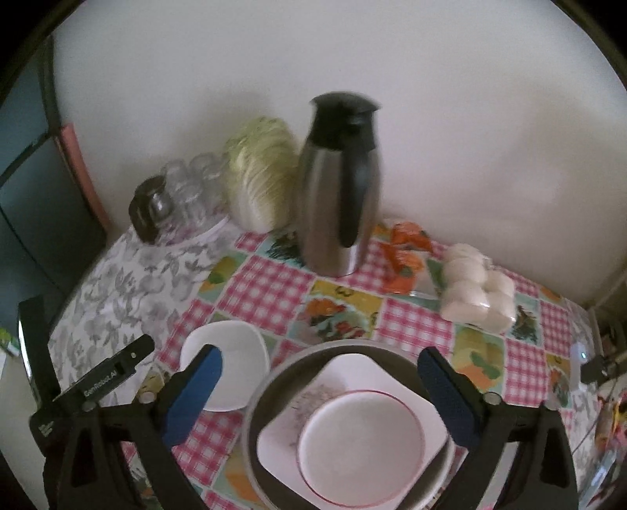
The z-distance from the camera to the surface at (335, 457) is 17.1 cm.
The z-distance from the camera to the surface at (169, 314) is 34.7 cm.
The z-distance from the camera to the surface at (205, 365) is 9.0 cm.
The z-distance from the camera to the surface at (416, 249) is 40.0 cm.
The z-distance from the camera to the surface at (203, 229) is 45.1 cm.
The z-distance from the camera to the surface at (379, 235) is 46.8 cm.
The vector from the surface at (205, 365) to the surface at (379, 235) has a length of 43.1 cm.
